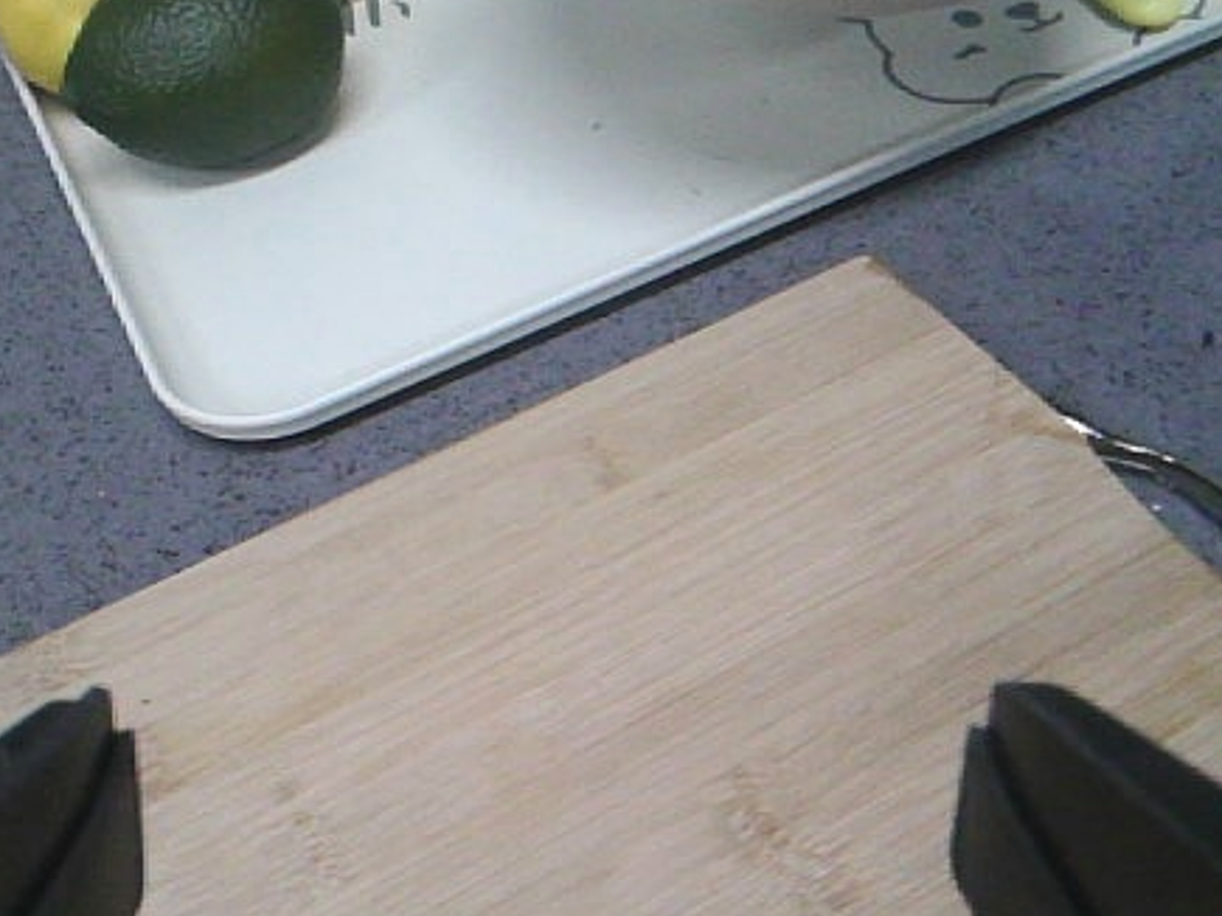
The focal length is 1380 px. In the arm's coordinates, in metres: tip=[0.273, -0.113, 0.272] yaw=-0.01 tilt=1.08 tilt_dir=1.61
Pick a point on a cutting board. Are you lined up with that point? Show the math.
Cutting board: pixel (549, 751)
Where the gripper would land if lowered straight down: below the image
Error right in the image ~ -0.005 m
Error up in the image ~ 0.088 m
Image right, in the arm's axes = (cos(yaw), sin(yaw)) = (cos(-0.01), sin(-0.01)) = (1.000, -0.010)
Image up, in the arm's axes = (-sin(yaw), cos(yaw)) = (0.010, 1.000)
Move = error right * image right + error up * image up = -0.005 * (1.000, -0.010) + 0.088 * (0.010, 1.000) = (-0.004, 0.088) m
Target = tip + move = (0.273, -0.113) + (-0.004, 0.088) = (0.269, -0.025) m
Distance to move = sqrt((-0.004)**2 + 0.088**2) = 0.088 m
Lined up (within 0.02 m)? 0.088 >= 0.02, so no
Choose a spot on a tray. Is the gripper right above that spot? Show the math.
Tray: pixel (560, 127)
Where the gripper would land if lowered straight down: below the image
Error right in the image ~ -0.004 m
Error up in the image ~ 0.317 m
Image right, in the arm's axes = (cos(yaw), sin(yaw)) = (cos(-0.01), sin(-0.01)) = (1.000, -0.010)
Image up, in the arm's axes = (-sin(yaw), cos(yaw)) = (0.010, 1.000)
Move = error right * image right + error up * image up = -0.004 * (1.000, -0.010) + 0.317 * (0.010, 1.000) = (-0.001, 0.317) m
Target = tip + move = (0.273, -0.113) + (-0.001, 0.317) = (0.272, 0.204) m
Distance to move = sqrt((-0.001)**2 + 0.317**2) = 0.317 m
Lined up (within 0.02 m)? 0.317 >= 0.02, so no
